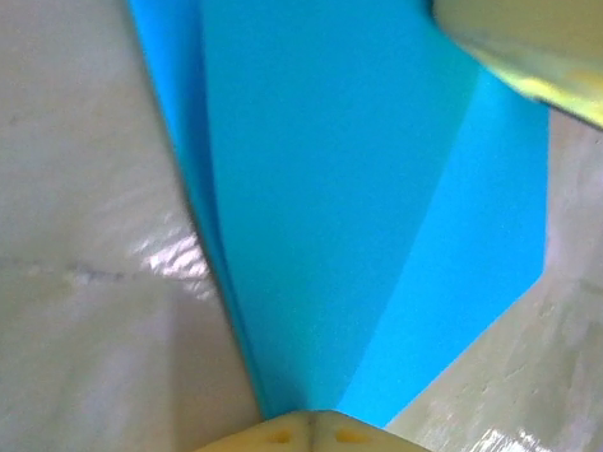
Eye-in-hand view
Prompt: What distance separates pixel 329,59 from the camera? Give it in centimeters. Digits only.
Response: 7.6

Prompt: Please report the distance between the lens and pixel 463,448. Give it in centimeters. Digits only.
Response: 14.2

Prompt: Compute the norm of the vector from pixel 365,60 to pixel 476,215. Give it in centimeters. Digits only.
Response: 5.1

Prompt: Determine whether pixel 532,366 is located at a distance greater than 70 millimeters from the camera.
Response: yes

